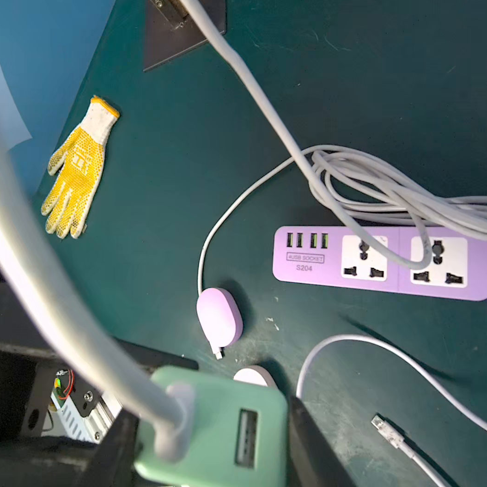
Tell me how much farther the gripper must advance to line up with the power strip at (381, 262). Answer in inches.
6.1 inches
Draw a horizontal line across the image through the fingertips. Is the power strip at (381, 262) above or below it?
Above
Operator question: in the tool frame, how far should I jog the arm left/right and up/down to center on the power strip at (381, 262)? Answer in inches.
Right: 5.5 inches, then down: 1.4 inches
